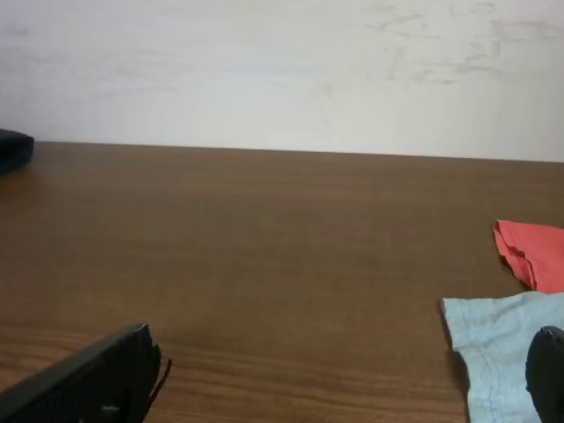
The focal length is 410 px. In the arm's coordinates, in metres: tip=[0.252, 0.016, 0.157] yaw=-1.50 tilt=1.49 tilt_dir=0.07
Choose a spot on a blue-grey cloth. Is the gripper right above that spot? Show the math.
Blue-grey cloth: at (492, 324)
Spot straight below the gripper: below the picture
Offset right in the picture ~ 0.118 m
Offset up in the picture ~ 0.166 m
Picture right, in the arm's axes = (cos(yaw), sin(yaw)) = (cos(-1.50), sin(-1.50)) = (0.071, -0.997)
Picture up, in the arm's axes = (-sin(yaw), cos(yaw)) = (0.997, 0.071)
Move = offset right * picture right + offset up * picture up = 0.118 * (0.071, -0.997) + 0.166 * (0.997, 0.071) = (0.174, -0.106) m
Goal = tip + move = (0.252, 0.016) + (0.174, -0.106) = (0.426, -0.090) m
Distance to move = sqrt(0.174**2 + (-0.106)**2) = 0.204 m
Lined up (within 0.02 m)? 0.204 >= 0.02, so no
